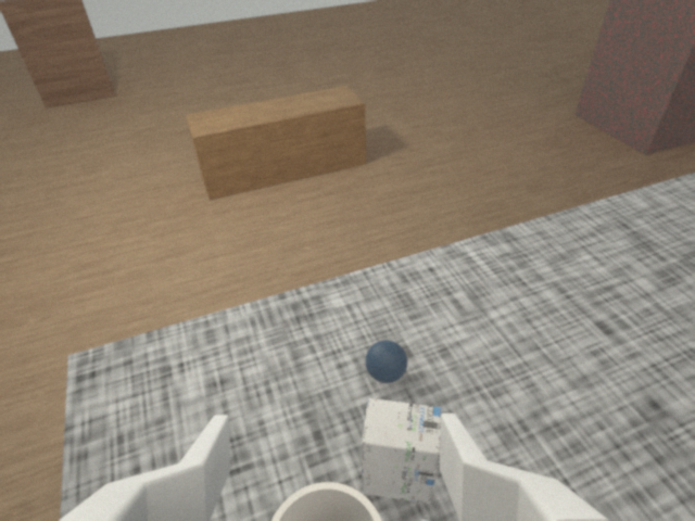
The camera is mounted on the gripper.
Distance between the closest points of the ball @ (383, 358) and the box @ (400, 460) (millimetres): 59
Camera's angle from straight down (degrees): 48
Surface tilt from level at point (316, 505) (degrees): 89
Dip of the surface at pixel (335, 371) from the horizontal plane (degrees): 0
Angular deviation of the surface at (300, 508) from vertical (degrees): 1
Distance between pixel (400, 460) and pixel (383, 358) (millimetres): 110
